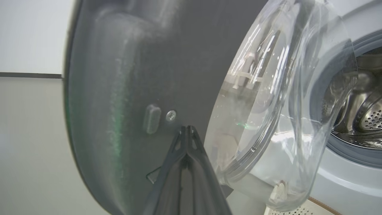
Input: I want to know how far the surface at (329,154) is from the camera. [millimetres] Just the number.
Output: 403
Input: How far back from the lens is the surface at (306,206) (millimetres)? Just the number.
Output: 443
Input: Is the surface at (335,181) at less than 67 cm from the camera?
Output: yes
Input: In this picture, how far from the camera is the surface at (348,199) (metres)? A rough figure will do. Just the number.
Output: 0.39
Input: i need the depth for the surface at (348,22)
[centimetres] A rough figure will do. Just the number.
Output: 28
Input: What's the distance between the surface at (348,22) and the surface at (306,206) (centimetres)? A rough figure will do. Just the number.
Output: 51
